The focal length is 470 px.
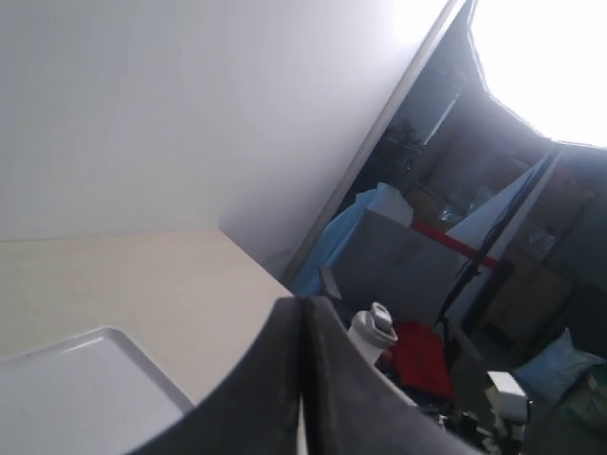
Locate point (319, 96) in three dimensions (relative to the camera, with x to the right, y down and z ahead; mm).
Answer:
(40, -262, 1107)

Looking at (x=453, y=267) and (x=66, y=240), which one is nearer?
(x=66, y=240)

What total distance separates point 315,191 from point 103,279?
75.3cm

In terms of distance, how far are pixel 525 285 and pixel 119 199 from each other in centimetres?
307.6

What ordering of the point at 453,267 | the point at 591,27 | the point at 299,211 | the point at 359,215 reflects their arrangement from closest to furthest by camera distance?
the point at 591,27 < the point at 299,211 < the point at 359,215 < the point at 453,267

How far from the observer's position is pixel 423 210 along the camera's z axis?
3.38 meters

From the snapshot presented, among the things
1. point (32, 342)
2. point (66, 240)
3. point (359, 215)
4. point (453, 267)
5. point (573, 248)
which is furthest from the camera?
point (573, 248)

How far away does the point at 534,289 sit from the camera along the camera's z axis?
3.21 metres

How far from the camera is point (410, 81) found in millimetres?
1315

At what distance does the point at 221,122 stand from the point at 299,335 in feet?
2.82

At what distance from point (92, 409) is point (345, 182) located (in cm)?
102.2

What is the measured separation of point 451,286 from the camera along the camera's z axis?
2000 millimetres

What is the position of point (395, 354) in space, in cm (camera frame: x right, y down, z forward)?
(31.9, 51.1, 161.5)

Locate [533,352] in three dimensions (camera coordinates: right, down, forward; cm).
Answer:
(157.1, 98.9, 320.6)

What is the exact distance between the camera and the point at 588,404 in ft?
8.23

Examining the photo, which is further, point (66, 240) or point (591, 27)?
point (591, 27)

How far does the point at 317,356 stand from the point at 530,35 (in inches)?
49.31

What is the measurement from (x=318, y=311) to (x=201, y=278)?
85.6cm

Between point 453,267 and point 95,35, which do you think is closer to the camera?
point 95,35

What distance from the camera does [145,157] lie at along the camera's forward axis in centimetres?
83.0

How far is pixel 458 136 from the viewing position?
322.2 cm

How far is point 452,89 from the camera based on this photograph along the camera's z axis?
295.2 centimetres

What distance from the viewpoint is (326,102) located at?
1.15 meters
